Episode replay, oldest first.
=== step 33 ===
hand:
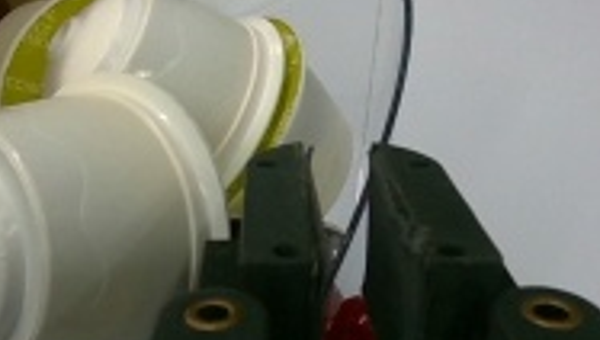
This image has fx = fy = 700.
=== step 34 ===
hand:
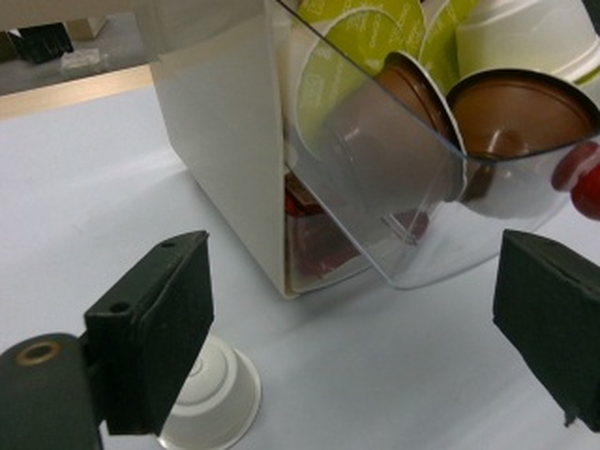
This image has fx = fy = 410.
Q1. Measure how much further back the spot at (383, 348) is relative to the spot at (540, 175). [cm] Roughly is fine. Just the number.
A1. 12

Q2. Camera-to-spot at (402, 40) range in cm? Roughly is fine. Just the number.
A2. 16

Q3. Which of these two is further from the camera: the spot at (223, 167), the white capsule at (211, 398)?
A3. spot at (223, 167)

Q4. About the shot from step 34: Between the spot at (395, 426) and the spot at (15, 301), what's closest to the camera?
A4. spot at (395, 426)

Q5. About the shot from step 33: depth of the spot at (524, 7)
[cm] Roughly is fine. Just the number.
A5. 34

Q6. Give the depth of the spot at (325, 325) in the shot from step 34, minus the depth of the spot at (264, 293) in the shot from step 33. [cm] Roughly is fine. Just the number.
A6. 15

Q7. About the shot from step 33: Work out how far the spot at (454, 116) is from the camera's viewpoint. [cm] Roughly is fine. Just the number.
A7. 31

